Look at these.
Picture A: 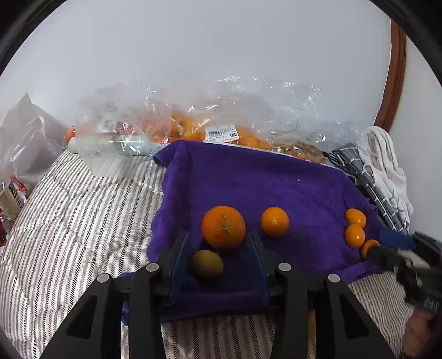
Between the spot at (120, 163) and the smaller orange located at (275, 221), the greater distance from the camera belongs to the spot at (120, 163).
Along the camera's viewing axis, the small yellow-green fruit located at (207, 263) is 12.1 cm out.
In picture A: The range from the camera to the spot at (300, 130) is 31.8 cm.
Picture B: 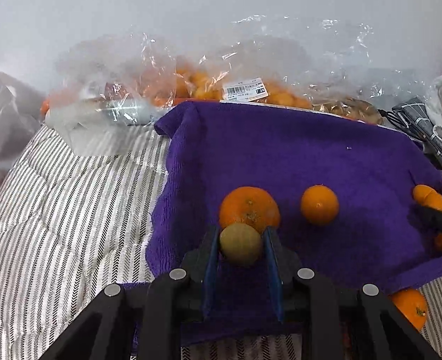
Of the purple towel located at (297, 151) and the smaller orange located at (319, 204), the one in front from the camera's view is the smaller orange.
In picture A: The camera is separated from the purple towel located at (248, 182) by 24.1 cm.
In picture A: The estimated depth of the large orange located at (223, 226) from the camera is 14.0 cm.
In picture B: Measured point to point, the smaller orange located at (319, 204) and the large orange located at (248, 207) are 5.6 cm apart.
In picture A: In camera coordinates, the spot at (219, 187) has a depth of 22.1 cm.
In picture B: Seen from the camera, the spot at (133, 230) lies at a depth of 15.3 cm.
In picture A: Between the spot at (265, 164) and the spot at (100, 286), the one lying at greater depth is the spot at (265, 164).
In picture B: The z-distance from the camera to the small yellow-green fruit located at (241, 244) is 10.5 cm.
